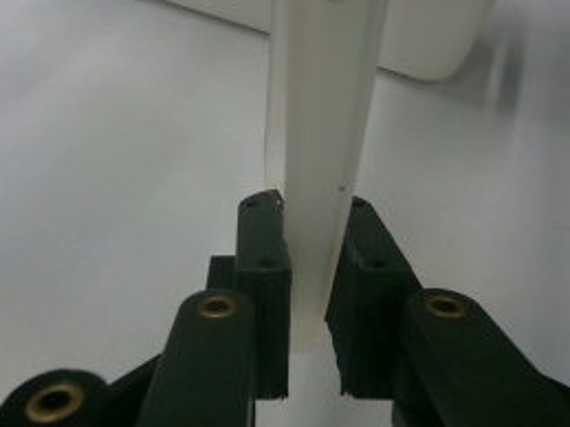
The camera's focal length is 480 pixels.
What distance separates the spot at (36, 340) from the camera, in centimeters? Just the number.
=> 16.5
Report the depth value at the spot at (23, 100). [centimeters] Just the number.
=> 23.2
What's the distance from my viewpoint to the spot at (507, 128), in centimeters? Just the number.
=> 25.7
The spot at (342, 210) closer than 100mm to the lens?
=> Yes.
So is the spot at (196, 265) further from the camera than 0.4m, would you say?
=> No.
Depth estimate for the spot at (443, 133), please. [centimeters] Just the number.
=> 25.0
